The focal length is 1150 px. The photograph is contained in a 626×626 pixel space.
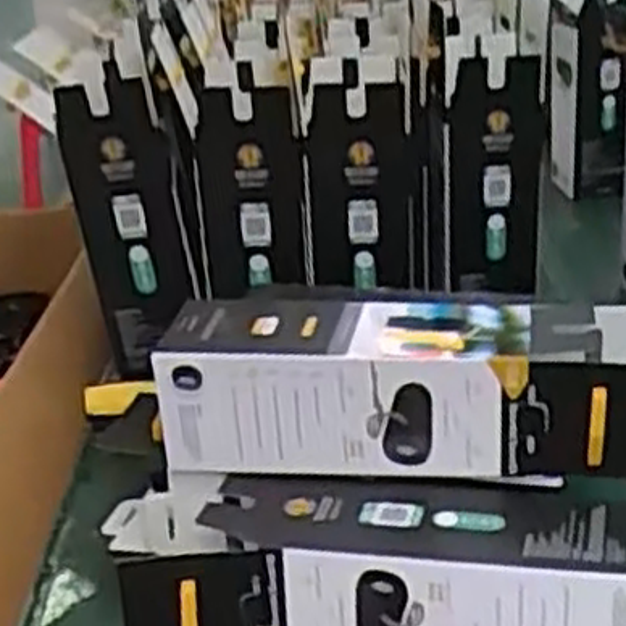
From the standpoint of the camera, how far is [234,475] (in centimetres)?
63.8

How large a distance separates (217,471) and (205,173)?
28.1cm

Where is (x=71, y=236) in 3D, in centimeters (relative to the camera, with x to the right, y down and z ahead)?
(-25.6, -8.1, 127.3)

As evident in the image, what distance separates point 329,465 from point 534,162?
37.1 cm

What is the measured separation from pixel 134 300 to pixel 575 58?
2.132ft

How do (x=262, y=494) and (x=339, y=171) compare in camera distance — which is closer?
(x=262, y=494)

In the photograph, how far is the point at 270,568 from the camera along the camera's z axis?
578 millimetres

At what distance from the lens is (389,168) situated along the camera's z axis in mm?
811

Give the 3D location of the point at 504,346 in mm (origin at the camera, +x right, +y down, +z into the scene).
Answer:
(102, 18, 608)

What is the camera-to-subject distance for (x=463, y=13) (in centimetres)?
108.6

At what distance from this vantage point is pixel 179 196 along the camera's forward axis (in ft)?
2.854

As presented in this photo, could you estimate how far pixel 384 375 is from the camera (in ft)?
1.973

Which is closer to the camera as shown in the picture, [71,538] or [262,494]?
[262,494]

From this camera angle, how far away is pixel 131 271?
868 millimetres

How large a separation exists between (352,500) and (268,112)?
12.07 inches

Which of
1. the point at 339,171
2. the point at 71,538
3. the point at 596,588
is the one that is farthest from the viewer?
the point at 339,171

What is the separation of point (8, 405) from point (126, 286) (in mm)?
131

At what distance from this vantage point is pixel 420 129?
2.714ft

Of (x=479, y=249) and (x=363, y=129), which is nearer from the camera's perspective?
(x=363, y=129)

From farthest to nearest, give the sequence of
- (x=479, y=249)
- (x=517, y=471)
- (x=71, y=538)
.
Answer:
1. (x=479, y=249)
2. (x=71, y=538)
3. (x=517, y=471)

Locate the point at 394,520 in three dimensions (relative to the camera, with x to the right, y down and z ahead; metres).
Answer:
(0.042, 0.108, 0.594)

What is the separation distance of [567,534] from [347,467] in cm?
12.7

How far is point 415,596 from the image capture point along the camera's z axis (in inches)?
22.14
